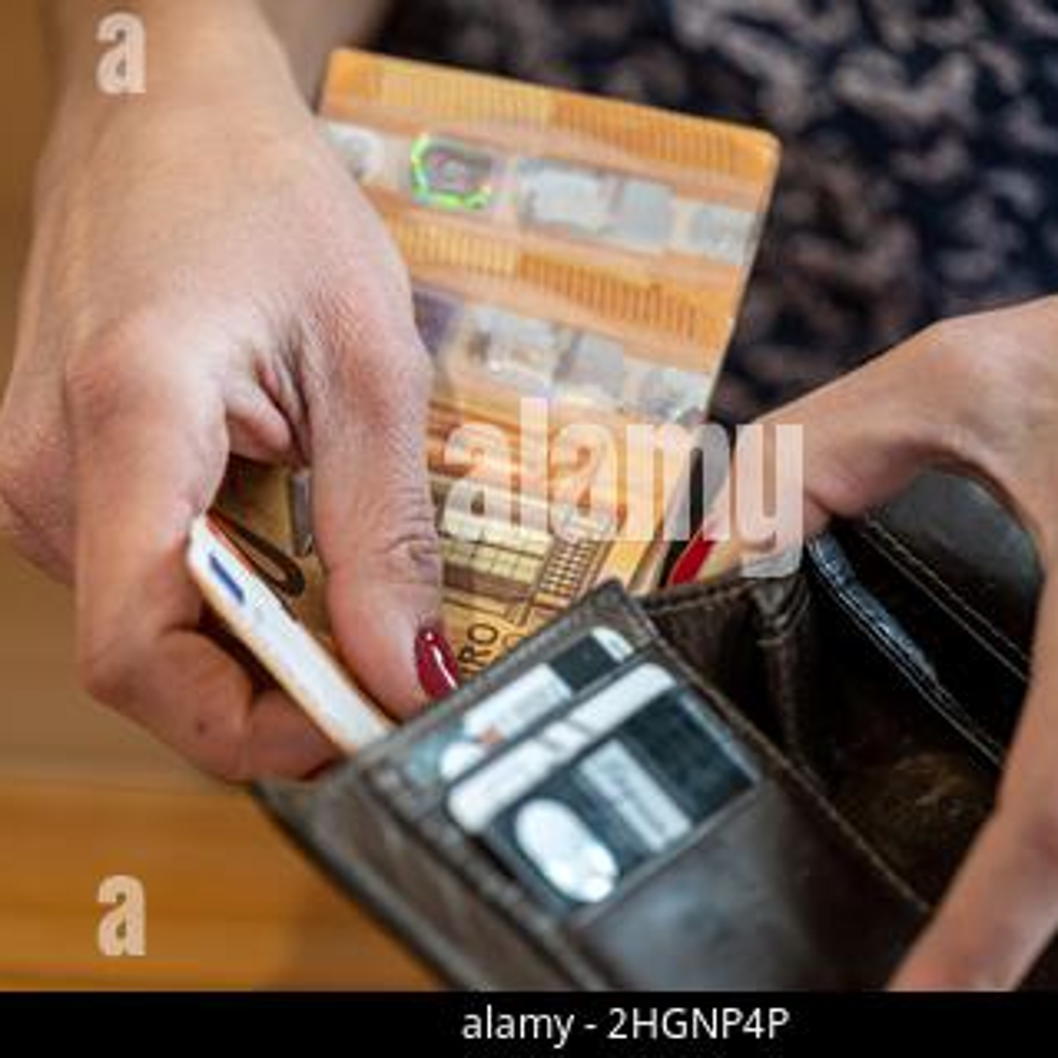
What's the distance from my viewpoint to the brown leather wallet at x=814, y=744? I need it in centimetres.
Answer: ~45.7 cm.
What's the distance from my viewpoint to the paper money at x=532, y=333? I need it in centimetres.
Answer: ~54.4 cm.
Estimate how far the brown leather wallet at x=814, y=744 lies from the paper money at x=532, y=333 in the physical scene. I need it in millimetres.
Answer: ~118 mm.
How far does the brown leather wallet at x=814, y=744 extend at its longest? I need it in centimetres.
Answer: ~9.9 cm.
